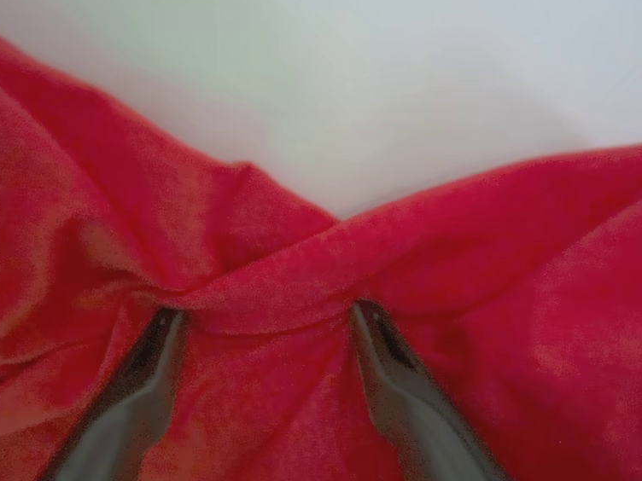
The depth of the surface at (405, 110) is 0.11 m.
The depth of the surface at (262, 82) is 0.10 m.
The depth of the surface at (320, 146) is 0.10 m.
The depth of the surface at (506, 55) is 0.11 m.
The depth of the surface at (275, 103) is 0.10 m.
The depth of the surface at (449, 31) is 0.11 m.
